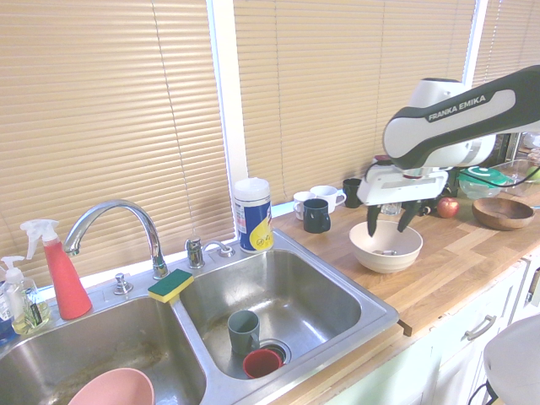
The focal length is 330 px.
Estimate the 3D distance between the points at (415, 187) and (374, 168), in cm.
11.8
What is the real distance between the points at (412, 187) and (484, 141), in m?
0.195
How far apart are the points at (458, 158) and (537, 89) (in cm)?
18.7
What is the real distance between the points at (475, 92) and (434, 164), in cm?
14.5
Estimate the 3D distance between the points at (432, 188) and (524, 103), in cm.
37.7
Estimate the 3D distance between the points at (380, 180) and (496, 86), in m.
0.297
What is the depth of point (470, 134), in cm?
43.7
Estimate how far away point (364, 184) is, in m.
0.699
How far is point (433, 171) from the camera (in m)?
0.677
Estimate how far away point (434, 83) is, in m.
0.590
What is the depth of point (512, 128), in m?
0.405
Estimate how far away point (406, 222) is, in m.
0.788
